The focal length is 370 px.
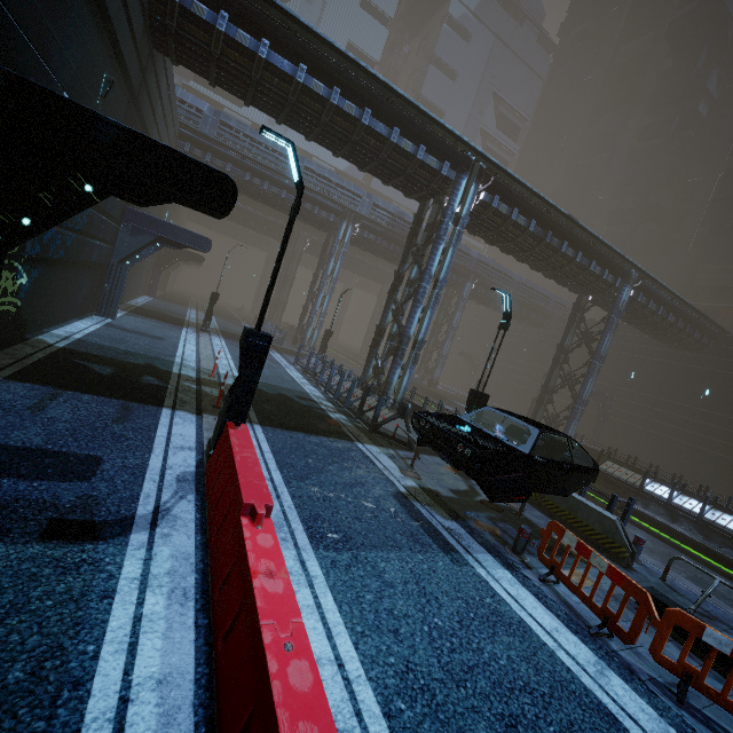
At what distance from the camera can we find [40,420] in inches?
238

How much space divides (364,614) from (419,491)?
4475mm

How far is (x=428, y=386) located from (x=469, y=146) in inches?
949

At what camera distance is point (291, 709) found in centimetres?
221

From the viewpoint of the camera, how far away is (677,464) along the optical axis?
2888cm

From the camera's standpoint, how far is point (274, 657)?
2.49 metres

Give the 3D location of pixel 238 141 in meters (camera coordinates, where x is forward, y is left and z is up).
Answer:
(24.98, 8.71, 15.34)

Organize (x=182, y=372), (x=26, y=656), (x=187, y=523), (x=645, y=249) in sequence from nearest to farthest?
(x=26, y=656) < (x=187, y=523) < (x=182, y=372) < (x=645, y=249)

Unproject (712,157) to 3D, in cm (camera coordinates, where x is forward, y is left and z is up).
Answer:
(4553, -4304, 2597)

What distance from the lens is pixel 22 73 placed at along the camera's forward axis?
6.19 meters

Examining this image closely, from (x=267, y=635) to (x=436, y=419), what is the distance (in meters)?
5.89

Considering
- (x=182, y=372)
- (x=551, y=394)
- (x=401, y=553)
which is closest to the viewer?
(x=401, y=553)

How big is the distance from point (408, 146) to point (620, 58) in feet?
244

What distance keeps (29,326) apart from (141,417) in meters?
5.79

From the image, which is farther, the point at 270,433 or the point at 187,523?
the point at 270,433

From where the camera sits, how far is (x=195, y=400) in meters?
9.67

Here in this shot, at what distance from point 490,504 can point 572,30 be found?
95.4m

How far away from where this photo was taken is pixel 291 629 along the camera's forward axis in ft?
9.05

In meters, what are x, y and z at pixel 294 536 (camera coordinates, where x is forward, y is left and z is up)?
(5.27, 1.03, -2.45)

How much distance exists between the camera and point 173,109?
66.1 ft

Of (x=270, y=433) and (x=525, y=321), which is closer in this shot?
(x=270, y=433)

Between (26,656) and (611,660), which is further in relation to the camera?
(611,660)

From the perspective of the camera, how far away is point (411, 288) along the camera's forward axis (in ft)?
63.8
